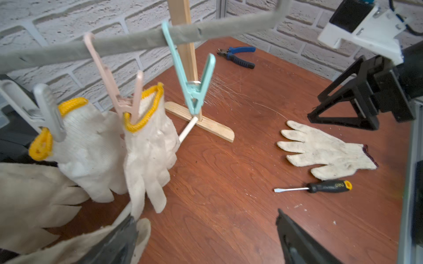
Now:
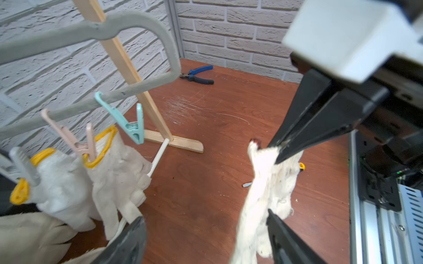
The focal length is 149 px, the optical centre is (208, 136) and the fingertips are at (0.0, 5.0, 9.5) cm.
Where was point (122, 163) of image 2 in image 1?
[160, 135]
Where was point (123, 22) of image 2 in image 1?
out of view
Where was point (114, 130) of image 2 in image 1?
[161, 90]
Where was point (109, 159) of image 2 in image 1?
[151, 126]
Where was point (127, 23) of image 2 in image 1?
out of view
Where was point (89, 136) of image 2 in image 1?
[138, 89]
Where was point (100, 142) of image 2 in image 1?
[143, 102]
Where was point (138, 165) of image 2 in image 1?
[172, 141]
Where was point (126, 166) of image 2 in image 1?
[162, 139]
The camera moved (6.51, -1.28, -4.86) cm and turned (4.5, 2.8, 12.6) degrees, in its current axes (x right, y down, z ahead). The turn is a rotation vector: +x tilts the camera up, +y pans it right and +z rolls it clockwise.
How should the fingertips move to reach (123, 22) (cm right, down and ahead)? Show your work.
In image 1: out of view, so can't triangulate
Estimated depth ≈ 13.2 cm
Right of the camera ≈ -7.5 cm
Down from the camera ≈ -9.5 cm
Offset = (right, down, depth) − fingertips = (-7.5, -9.5, 13.2) − (0.0, 5.0, 9.5) = (-7.5, -14.5, 3.7) cm
Between the fingers? no
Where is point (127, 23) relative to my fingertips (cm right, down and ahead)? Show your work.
In image 1: out of view, so can't triangulate
Estimated depth ≈ 13.3 cm
Right of the camera ≈ -7.3 cm
Down from the camera ≈ -9.5 cm
Offset = (right, down, depth) − fingertips = (-7.3, -9.5, 13.3) − (0.0, 5.0, 9.5) = (-7.3, -14.5, 3.8) cm
Between the fingers? no
